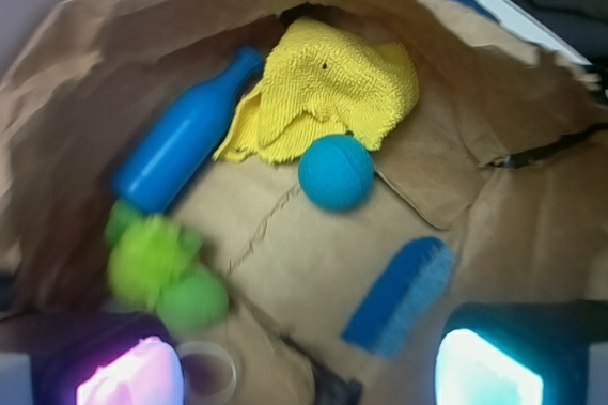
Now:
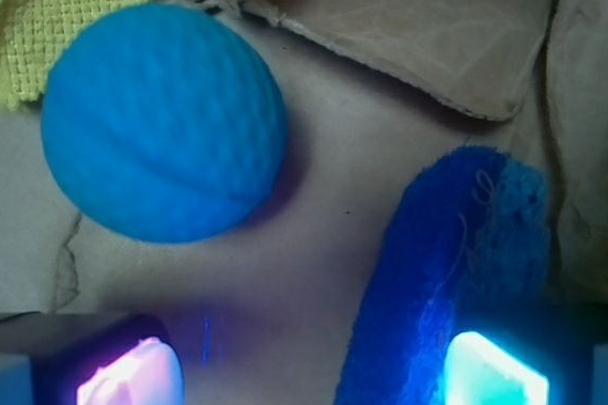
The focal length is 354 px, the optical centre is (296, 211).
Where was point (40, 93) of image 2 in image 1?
[282, 160]
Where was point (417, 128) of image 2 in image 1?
[411, 221]
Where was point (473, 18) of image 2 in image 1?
[444, 189]
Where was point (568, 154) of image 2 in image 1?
[464, 249]
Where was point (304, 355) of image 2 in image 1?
[343, 290]
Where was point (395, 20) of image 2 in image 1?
[415, 181]
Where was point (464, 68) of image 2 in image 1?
[434, 206]
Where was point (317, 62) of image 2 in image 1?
[382, 185]
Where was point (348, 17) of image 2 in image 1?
[399, 175]
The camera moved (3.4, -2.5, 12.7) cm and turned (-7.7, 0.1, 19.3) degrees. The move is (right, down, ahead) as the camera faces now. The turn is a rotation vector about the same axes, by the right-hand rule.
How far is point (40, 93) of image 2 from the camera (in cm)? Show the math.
In image 1: (282, 160)
Lens distortion: too large to triangulate
Estimated depth ≈ 7.4 cm
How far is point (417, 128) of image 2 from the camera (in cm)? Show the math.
In image 1: (411, 221)
Lens distortion: small
With the camera's turn undone = (411, 221) rotated by (7.7, -0.1, -19.3) degrees = (401, 135)
Shift in x = 401 - 417 = -16 px
Pixels from centre = 401 - 296 = 105 px
Depth = (focal length * move right - pixels from centre * move ahead) / shift = (354 * 3.4 - 105 * 12.7) / (-16) = (1203.6 - 1333.5) / (-16) = -129.9 / (-16) = 8.1 cm
